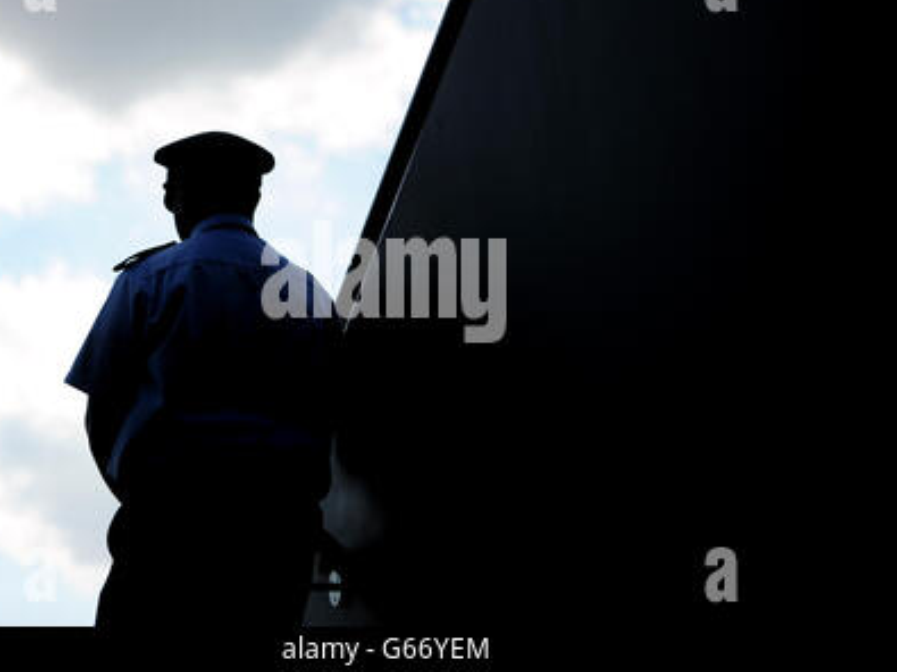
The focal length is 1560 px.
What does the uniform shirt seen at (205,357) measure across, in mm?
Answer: 560 mm.
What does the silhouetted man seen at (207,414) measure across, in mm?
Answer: 459 mm.
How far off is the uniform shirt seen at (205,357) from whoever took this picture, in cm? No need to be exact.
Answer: 319 cm.
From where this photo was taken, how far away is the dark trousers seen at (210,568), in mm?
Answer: 3071 mm.
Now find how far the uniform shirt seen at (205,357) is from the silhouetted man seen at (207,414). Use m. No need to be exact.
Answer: 0.12 m.
